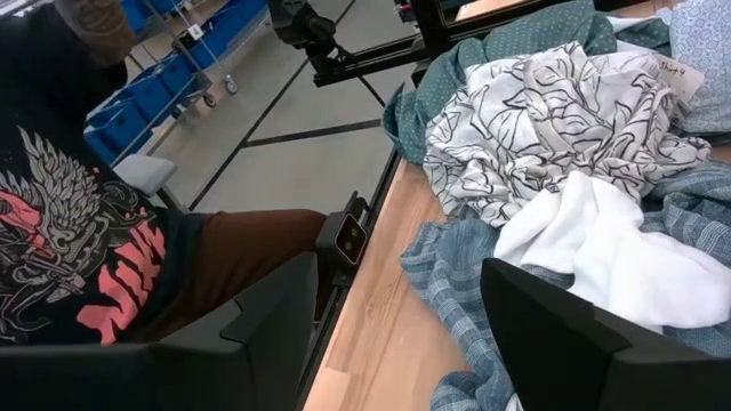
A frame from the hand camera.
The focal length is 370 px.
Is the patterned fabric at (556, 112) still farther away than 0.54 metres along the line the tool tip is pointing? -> nope
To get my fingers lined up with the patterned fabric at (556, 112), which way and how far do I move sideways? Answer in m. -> right by 0.157 metres
